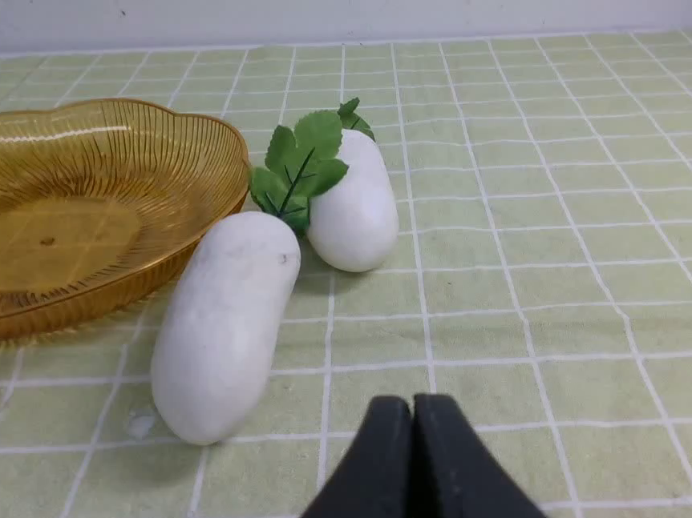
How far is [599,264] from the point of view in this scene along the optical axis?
1.299ft

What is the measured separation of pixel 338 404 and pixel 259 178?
0.433 feet

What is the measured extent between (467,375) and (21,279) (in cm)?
25.2

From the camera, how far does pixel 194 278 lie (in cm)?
31.9

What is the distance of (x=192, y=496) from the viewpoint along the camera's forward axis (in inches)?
11.23

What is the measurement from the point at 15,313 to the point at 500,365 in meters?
0.22

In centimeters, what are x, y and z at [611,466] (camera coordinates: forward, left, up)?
(28.2, -10.5, -8.2)

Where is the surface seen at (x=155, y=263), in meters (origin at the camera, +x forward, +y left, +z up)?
(0.354, 0.091, -0.002)

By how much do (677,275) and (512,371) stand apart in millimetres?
123

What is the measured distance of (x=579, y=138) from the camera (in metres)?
0.53

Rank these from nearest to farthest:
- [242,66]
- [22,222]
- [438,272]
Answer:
[438,272] < [22,222] < [242,66]

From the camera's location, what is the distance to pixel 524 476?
28.1 centimetres

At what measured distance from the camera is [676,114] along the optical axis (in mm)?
558

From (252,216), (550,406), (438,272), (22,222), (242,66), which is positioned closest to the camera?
(550,406)

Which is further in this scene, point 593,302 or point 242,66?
point 242,66

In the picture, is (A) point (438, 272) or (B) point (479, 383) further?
(A) point (438, 272)

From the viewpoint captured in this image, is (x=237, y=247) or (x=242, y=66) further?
(x=242, y=66)

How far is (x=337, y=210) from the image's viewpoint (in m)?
0.38

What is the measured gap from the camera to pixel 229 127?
0.48 m

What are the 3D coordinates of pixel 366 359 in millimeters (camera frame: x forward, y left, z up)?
(342, -10, -48)

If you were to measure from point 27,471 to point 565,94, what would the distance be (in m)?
0.49

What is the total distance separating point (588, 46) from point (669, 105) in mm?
156

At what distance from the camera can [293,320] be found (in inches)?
14.62
